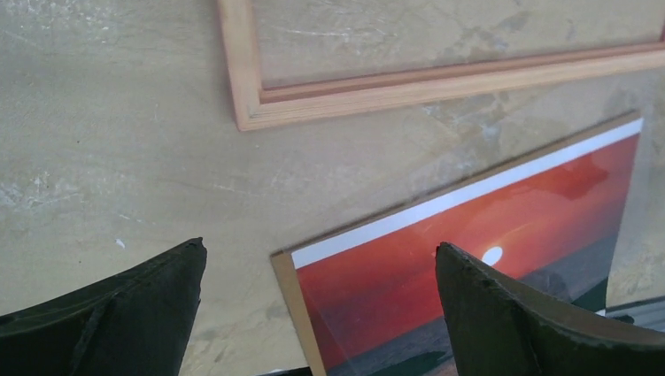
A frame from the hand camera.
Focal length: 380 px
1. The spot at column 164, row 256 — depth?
4.7 in.
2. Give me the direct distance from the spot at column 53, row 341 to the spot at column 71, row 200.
7.7 in.
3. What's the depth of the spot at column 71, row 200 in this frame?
9.0 in.
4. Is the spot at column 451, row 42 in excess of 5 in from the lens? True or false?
True.
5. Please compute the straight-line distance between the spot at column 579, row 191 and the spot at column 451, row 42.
9.9 in.
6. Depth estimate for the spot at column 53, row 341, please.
2.6 in.
